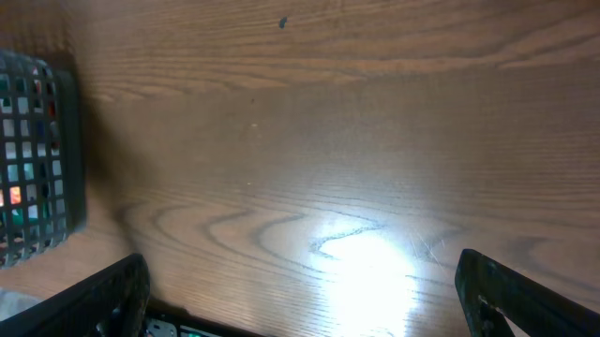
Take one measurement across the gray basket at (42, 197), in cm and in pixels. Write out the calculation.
True span: about 34.6 cm
Edges: (42, 61), (42, 252)
Span in the image = 252 - 61 = 191 px
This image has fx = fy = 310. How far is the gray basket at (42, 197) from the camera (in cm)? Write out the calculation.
Distance = focal length * true span / span in the image = 310 * 34.6 / 191 = 56.2 cm
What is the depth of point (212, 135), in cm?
47.1
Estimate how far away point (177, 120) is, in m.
0.49
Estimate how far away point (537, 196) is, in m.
0.32
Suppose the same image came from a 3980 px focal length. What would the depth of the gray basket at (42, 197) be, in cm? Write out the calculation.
Distance = focal length * true span / span in the image = 3980 * 34.6 / 191 = 721.0 cm
